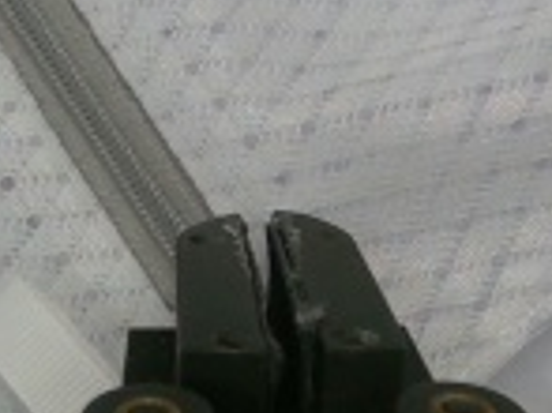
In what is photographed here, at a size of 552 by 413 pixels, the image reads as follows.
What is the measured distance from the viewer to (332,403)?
0.072 metres

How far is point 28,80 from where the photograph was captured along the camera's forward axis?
123 mm

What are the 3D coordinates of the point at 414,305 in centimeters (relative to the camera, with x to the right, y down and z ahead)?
(1.6, 1.2, 9.8)

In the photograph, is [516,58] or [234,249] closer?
[234,249]

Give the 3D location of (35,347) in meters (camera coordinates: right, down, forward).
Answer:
(-0.028, 0.016, 0.093)

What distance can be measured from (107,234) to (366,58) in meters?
0.048

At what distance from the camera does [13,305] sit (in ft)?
0.315

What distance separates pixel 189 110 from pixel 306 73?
1.9 cm

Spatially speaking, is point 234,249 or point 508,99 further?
point 508,99

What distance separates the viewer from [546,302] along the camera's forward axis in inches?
4.00

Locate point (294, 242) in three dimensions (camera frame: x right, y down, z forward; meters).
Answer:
(0.002, 0.004, 0.090)

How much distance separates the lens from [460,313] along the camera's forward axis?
0.321 feet

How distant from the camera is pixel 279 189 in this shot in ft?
0.361

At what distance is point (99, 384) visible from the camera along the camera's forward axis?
8.9 cm

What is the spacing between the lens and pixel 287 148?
0.373 ft

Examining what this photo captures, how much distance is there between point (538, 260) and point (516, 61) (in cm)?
3.3

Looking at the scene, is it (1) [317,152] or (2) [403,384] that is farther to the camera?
(1) [317,152]

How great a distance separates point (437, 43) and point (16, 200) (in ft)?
0.215

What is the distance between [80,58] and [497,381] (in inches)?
3.01

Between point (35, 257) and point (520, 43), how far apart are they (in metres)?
0.075

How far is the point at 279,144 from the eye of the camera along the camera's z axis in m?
0.114
